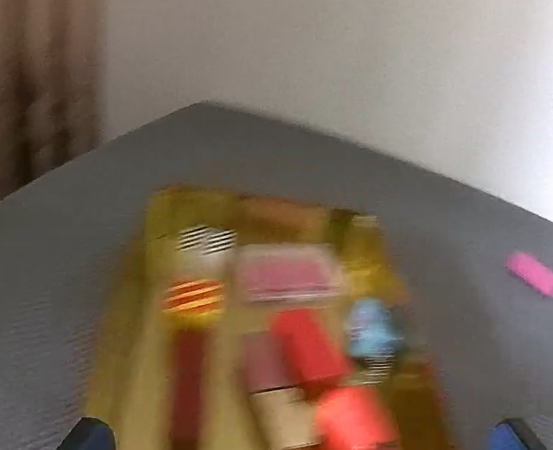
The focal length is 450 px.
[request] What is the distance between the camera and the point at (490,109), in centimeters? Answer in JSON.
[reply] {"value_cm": 56}
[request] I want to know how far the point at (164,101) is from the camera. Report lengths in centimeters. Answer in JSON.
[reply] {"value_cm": 77}
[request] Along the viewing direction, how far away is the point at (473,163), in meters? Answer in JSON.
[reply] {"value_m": 0.61}
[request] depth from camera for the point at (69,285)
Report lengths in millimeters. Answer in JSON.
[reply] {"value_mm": 311}
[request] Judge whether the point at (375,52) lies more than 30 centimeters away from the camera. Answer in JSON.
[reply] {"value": true}
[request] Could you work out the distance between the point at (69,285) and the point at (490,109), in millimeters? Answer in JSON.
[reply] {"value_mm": 560}
